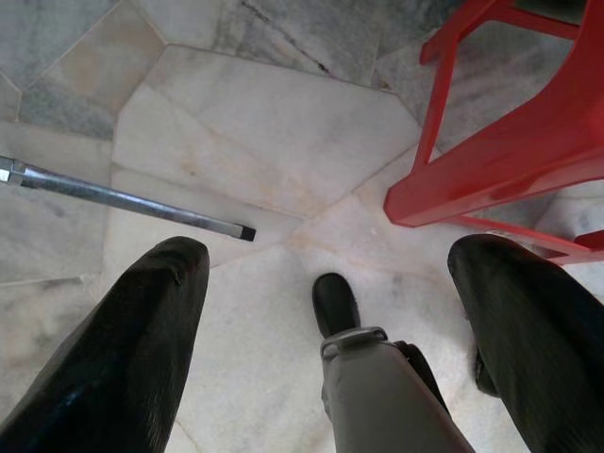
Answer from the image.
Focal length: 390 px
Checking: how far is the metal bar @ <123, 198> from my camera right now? ~45.3 cm
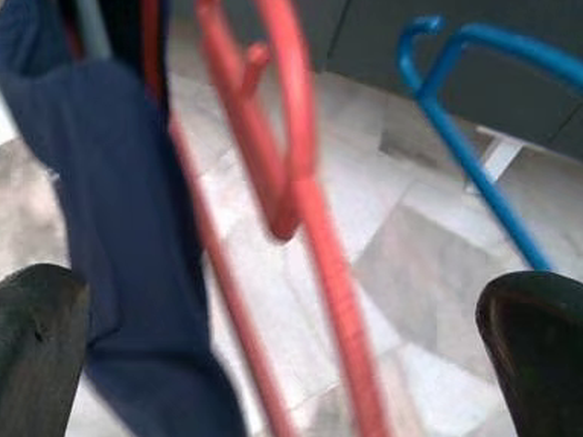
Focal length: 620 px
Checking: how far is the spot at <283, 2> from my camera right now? ~15.3 cm
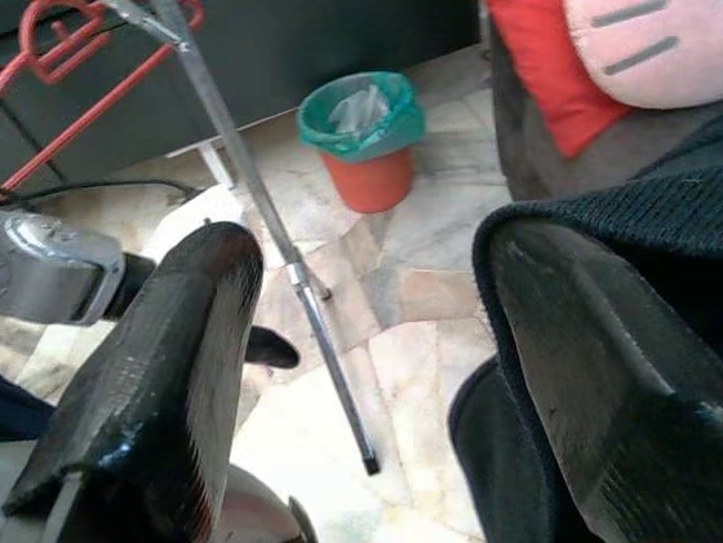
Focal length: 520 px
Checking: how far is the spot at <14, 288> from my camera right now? ~28.0 cm
